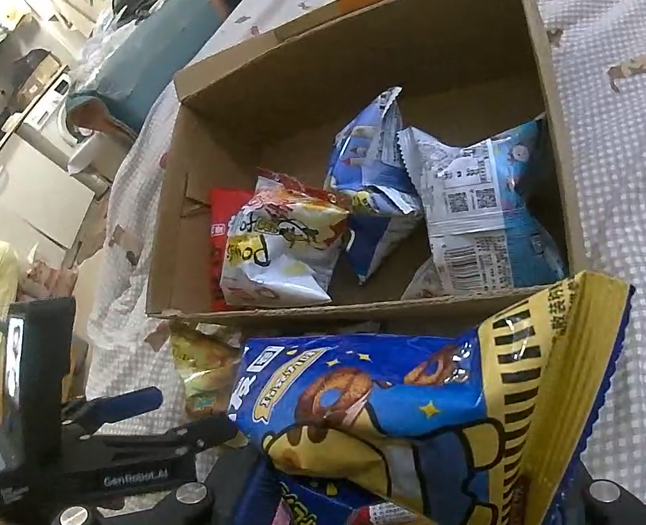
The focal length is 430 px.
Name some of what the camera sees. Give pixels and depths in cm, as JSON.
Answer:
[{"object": "blue snack bag", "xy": [409, 430], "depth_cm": 7.3}, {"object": "cardboard box", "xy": [360, 27], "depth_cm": 24.7}]

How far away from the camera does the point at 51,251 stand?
2220 millimetres

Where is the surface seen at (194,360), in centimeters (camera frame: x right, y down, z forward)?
(-9.4, 6.7, 29.2)

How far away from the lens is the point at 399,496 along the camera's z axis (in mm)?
78

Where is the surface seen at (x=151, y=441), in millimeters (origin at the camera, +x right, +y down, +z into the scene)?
(-95, 91, 200)

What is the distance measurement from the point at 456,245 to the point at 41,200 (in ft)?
9.015

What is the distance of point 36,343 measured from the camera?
0.559 ft

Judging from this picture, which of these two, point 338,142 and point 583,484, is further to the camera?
point 338,142

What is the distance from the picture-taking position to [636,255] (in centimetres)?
20.0

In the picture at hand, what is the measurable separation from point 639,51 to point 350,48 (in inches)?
9.96

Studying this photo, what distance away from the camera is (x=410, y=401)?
75mm

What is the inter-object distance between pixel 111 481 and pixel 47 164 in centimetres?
280.0

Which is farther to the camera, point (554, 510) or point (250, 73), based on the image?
point (250, 73)

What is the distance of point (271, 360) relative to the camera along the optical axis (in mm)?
109

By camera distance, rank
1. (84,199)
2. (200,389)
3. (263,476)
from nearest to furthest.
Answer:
(263,476) < (200,389) < (84,199)

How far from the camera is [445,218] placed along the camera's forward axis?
0.212m

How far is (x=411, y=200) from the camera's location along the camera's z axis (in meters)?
0.242

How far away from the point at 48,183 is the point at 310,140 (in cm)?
261.2
